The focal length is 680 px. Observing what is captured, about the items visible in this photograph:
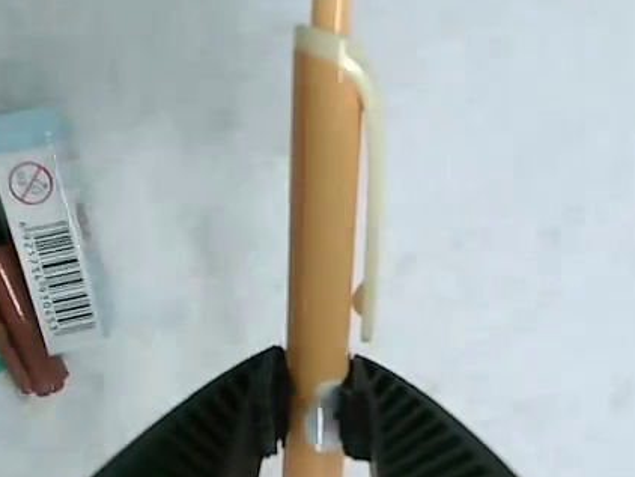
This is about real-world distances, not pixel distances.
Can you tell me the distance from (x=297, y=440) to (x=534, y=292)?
0.433 ft

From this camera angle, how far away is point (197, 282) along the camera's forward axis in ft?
0.712

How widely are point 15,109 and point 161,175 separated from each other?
0.044 m

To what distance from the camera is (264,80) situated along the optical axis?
0.209 metres

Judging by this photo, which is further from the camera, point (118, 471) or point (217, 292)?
point (217, 292)

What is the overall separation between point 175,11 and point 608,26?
0.136m

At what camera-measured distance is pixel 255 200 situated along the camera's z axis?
215 millimetres

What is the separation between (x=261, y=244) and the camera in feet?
0.715

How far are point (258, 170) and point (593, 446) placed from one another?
0.526 feet

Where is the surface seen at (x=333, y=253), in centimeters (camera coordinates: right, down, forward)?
(0.3, 0.3, 12.2)

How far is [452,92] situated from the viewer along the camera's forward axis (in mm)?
218

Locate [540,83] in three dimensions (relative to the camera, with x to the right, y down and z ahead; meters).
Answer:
(0.072, -0.050, 0.221)

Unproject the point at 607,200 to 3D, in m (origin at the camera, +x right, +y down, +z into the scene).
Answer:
(0.099, -0.013, 0.232)

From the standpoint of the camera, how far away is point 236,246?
0.217 meters

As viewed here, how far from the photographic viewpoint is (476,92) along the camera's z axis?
21.9 centimetres

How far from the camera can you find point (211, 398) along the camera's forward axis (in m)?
0.118

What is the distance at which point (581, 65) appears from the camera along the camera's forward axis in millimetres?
222

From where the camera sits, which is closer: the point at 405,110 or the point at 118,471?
the point at 118,471

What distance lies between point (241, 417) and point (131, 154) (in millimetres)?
117

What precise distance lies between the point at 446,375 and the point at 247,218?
0.089 m
